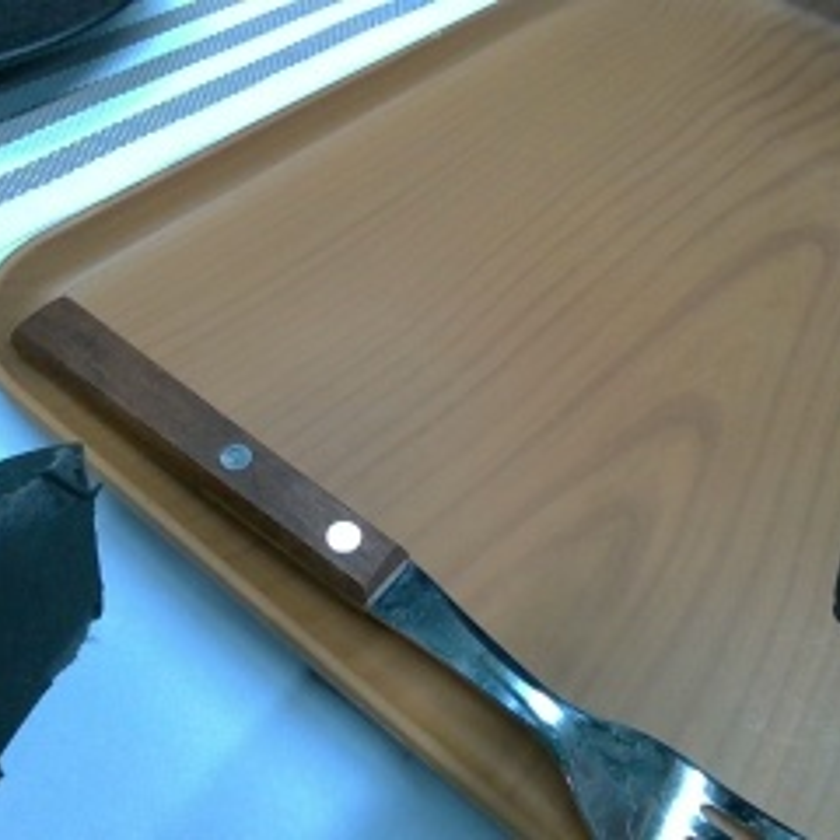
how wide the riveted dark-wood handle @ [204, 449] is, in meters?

0.015m.

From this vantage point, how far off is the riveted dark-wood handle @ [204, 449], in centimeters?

15.4cm.

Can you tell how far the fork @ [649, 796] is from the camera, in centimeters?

12.9cm.

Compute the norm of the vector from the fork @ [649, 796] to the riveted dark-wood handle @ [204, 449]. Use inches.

4.1in.

